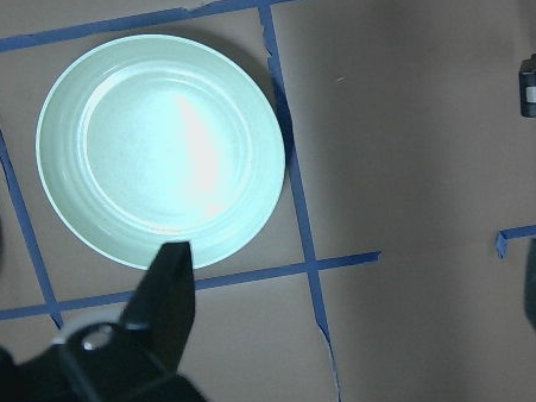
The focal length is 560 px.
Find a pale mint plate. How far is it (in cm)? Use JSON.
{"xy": [159, 139], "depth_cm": 46.0}
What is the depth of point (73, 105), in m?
0.44
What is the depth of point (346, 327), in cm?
51.5
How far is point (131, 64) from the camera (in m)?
0.44
